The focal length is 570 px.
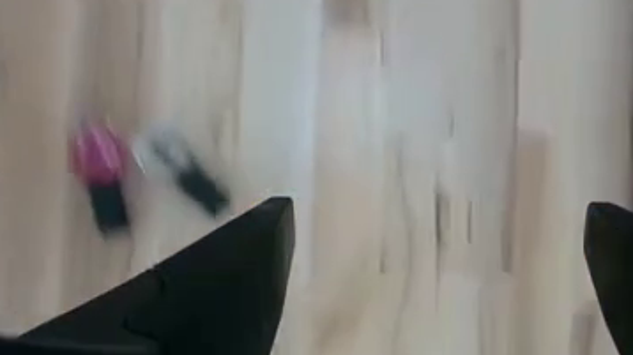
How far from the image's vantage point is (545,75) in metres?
0.366

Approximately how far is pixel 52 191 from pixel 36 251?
33mm

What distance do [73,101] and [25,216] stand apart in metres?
0.065

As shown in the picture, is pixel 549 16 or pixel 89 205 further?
pixel 549 16

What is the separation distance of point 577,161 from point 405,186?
0.124 meters

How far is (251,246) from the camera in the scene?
0.282ft

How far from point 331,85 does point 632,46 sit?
219mm

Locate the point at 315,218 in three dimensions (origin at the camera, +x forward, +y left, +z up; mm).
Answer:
(348, -1, -24)

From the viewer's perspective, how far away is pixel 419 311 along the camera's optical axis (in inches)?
14.19

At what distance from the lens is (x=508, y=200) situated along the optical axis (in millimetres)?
366

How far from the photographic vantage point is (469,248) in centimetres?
36.3

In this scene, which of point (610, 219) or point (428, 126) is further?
point (428, 126)

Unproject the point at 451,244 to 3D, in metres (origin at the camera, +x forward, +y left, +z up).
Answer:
(0.361, -0.086, -0.043)

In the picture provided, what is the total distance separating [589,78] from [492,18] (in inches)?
3.25

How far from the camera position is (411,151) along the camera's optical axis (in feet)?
1.162

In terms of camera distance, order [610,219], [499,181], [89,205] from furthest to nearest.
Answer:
[499,181] > [89,205] > [610,219]

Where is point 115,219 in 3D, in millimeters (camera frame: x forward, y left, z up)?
(331, 108, -22)

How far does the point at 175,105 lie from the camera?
1.092 feet

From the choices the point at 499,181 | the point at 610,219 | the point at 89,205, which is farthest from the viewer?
the point at 499,181

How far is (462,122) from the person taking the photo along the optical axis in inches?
14.11

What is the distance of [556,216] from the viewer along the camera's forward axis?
37.1 centimetres

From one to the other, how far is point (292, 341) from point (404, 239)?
0.089m
